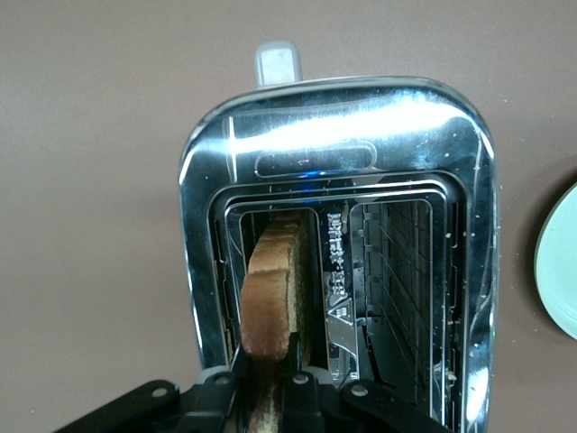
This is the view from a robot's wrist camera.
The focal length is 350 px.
Let me know how far beyond the toaster @ (342, 136) pixel (68, 34) sits along the viewing direction. Report lengths in millimetres. Answer: 173 millimeters
What's the depth of pixel (522, 197) in this frame, in millimetres? Answer: 329 millimeters
Depth order question: does pixel (504, 349) come after pixel (492, 102) going away from the camera? Answer: yes
Can you tell how far the mint-green plate @ (560, 262) is from the camera, in millimetres? Answer: 332 millimeters
Checking: how far is pixel (10, 320) from my camera right now, in millimetres? Answer: 395 millimeters
which one closer to camera, pixel (444, 279) or pixel (79, 279)? Answer: pixel (444, 279)
What is the direct line distance between the toaster @ (342, 136) and the mint-green plate @ (560, 262), in millimetres? Answer: 308 millimeters
